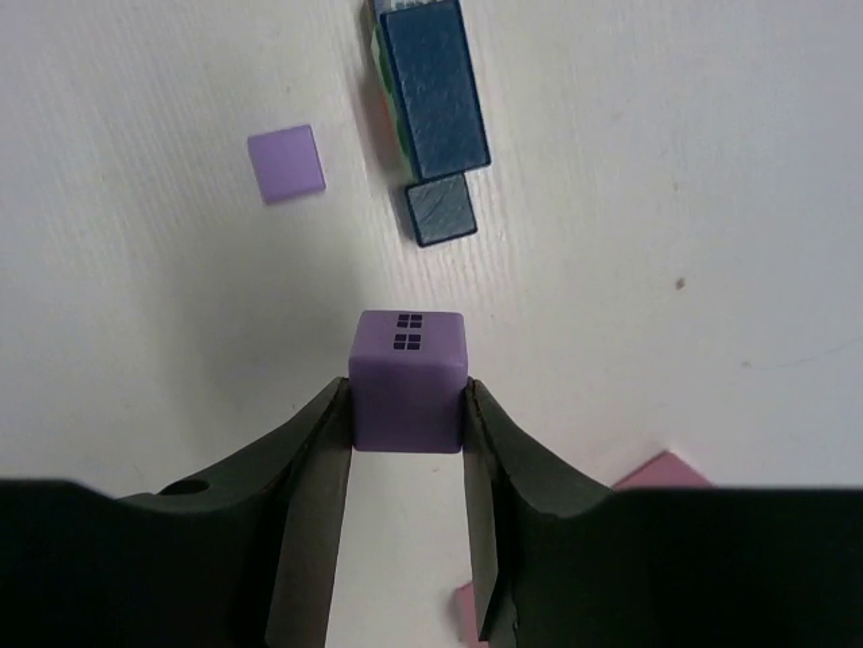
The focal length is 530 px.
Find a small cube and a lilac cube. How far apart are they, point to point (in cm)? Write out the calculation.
Small cube: at (441, 212), depth ≈ 24.8 cm
Lilac cube: at (286, 164), depth ≈ 24.6 cm
Offset across the image ≈ 7.6 cm
Depth offset = 24.8 - 24.6 = 0.2 cm
Total distance = √(offset across the image² + depth offset²) = √(7.6² + 0.2²) = 7.6 cm
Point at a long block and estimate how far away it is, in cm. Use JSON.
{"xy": [432, 88], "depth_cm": 19.2}
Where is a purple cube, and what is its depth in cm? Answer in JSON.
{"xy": [407, 378], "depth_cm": 13.5}
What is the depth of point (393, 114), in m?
0.219
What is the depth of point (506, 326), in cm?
29.8
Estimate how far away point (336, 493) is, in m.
0.118
